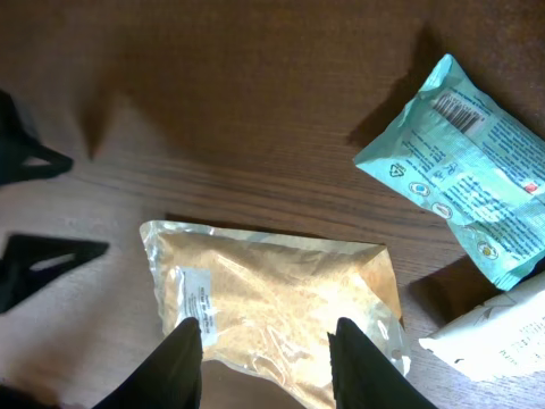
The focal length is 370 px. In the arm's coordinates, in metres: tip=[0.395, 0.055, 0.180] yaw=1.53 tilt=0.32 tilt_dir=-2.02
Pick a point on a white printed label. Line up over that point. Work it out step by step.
White printed label: at (194, 277)
Going straight down, the gripper lands at: (338, 177)
Error right in the image ≈ -0.112 m
Error up in the image ≈ -0.093 m
Image right, in the arm's axes = (cos(yaw), sin(yaw)) = (cos(1.53), sin(1.53)) = (0.041, 0.999)
Image up, in the arm's axes = (-sin(yaw), cos(yaw)) = (-0.999, 0.041)
Move = error right × image right + error up × image up = -0.112 × (0.041, 0.999) + (-0.093) × (-0.999, 0.041) = (0.088, -0.116) m
New position = tip + move = (0.395, 0.055) + (0.088, -0.116) = (0.483, -0.061) m
Length of the move = √(0.088² + (-0.116)²) = 0.146 m
Lined up already (within 0.02 m)? 0.146 ≥ 0.02, so no
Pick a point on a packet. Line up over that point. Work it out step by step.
Packet: at (268, 288)
Going straight down, the gripper lands at: (338, 177)
Error right in the image ≈ -0.047 m
Error up in the image ≈ -0.091 m
Image right, in the arm's axes = (cos(yaw), sin(yaw)) = (cos(1.53), sin(1.53)) = (0.041, 0.999)
Image up, in the arm's axes = (-sin(yaw), cos(yaw)) = (-0.999, 0.041)
Move = error right × image right + error up × image up = -0.047 × (0.041, 0.999) + (-0.091) × (-0.999, 0.041) = (0.089, -0.051) m
New position = tip + move = (0.395, 0.055) + (0.089, -0.051) = (0.484, 0.004) m
Length of the move = √(0.089² + (-0.051)²) = 0.103 m
Lined up already (within 0.02 m)? 0.103 ≥ 0.02, so no
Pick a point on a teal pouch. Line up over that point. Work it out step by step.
Teal pouch: at (458, 157)
Going straight down, the gripper lands at: (338, 177)
Error right in the image ≈ 0.068 m
Error up in the image ≈ 0.026 m
Image right, in the arm's axes = (cos(yaw), sin(yaw)) = (cos(1.53), sin(1.53)) = (0.041, 0.999)
Image up, in the arm's axes = (-sin(yaw), cos(yaw)) = (-0.999, 0.041)
Move = error right × image right + error up × image up = 0.068 × (0.041, 0.999) + 0.026 × (-0.999, 0.041) = (-0.023, 0.069) m
New position = tip + move = (0.395, 0.055) + (-0.023, 0.069) = (0.372, 0.124) m
Length of the move = √((-0.023)² + 0.069²) = 0.073 m
Lined up already (within 0.02 m)? 0.073 ≥ 0.02, so no
